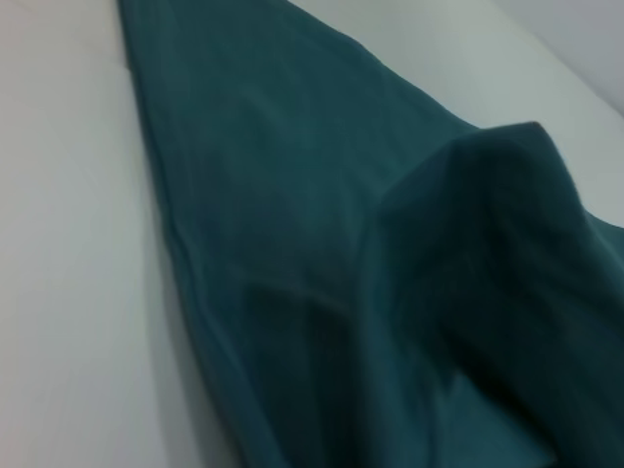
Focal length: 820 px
Query: The blue shirt near (309, 215) vs the point at (63, 271): how much deeper into the scene is the first? Report lengths in centimeters. Leave out the unit.
Result: 11.8
Query: Estimate depth: the point at (299, 242). Report lengths in centimeters. Leave out the unit.
Result: 32.9
Query: Is the point at (180, 40) farther from the camera than the point at (244, 239), or is it the other way around?
Result: point at (180, 40)
Query: Say the depth of the point at (48, 101). Report lengths in centimeters. Leave out the unit.
Result: 27.4
Query: Calculate the distance from the point at (48, 101) to the blue shirt near (309, 215). Report lengths in centimeters. Leave out the unit.
Result: 12.0
